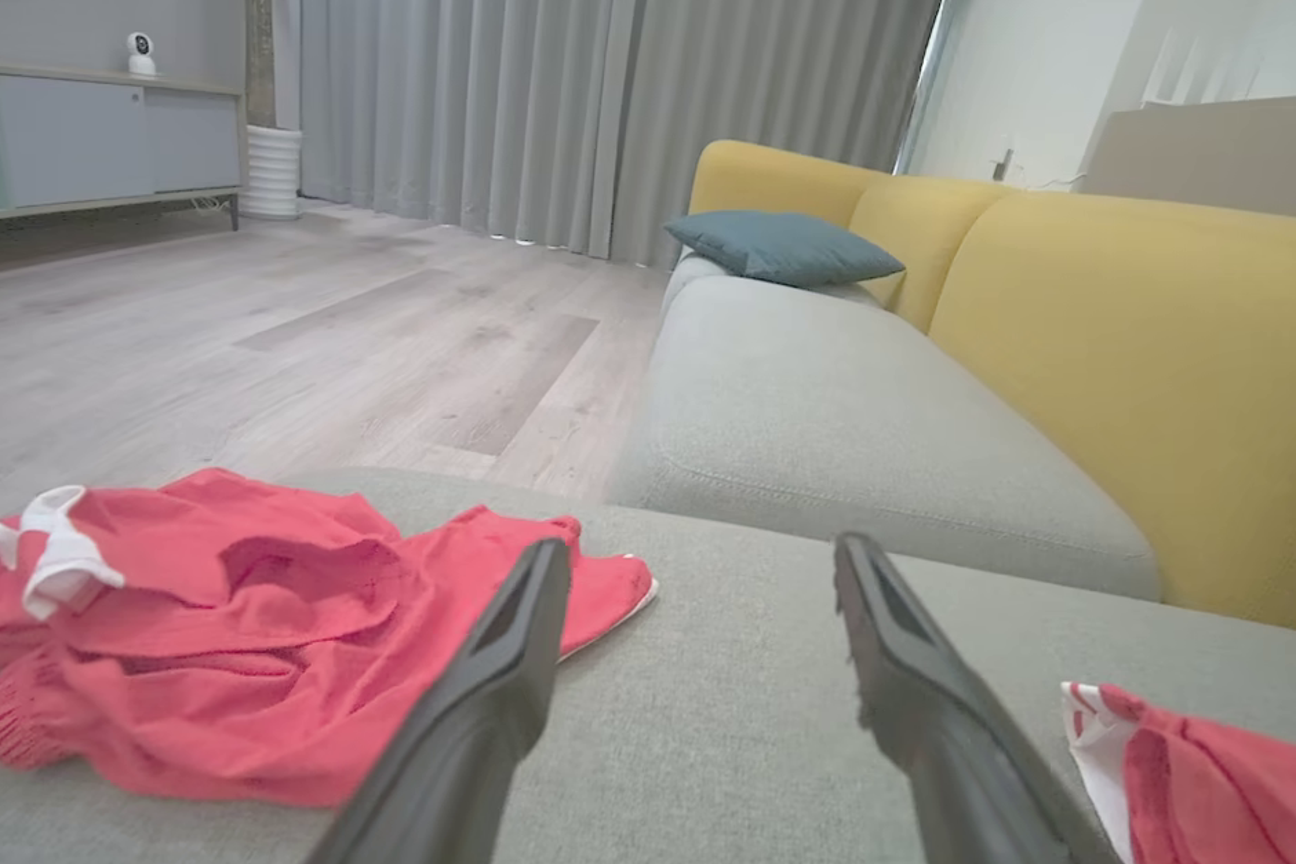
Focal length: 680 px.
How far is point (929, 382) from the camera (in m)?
0.97
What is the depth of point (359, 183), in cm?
349.5
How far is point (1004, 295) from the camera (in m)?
1.24
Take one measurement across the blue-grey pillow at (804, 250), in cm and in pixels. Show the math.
Physical size ≈ 64.5 cm
Edges: (668, 224), (902, 270)
Size in the image = √((902 - 668)² + (270 - 224)²) = 238 px
